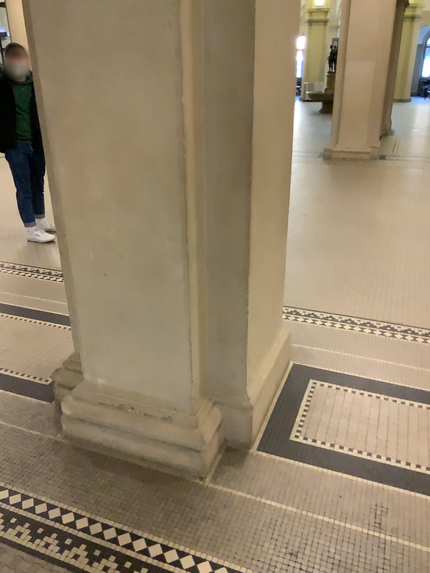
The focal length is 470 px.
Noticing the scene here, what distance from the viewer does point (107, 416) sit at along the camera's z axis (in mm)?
2072

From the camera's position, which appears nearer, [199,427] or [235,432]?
[199,427]

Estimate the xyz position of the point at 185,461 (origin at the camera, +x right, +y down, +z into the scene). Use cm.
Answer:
(-12, 75, 196)

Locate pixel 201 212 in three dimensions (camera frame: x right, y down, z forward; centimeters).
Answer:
(-5, -25, 175)

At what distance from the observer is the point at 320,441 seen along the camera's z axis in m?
2.12

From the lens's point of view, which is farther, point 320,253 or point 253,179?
point 320,253

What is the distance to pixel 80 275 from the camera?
1913 mm

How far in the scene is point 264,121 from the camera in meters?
1.65

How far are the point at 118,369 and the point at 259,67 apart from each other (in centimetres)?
131

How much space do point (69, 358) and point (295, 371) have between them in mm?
1285

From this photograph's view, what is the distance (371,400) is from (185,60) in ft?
5.97

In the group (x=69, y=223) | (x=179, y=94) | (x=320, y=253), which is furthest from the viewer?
(x=320, y=253)

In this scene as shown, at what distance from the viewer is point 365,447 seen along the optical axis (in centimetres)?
209

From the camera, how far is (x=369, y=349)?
2848mm

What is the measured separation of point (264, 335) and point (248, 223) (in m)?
0.58

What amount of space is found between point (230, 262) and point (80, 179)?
0.64m

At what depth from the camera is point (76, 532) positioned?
171 cm

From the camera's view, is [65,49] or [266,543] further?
[266,543]

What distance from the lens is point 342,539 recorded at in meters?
1.68

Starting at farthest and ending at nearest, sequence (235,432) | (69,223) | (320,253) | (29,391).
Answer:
(320,253) > (29,391) > (235,432) > (69,223)

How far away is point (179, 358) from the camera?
190cm

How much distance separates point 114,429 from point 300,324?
1.52 m

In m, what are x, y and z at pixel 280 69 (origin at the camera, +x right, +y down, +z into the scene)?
(0.26, -0.82, 1.84)
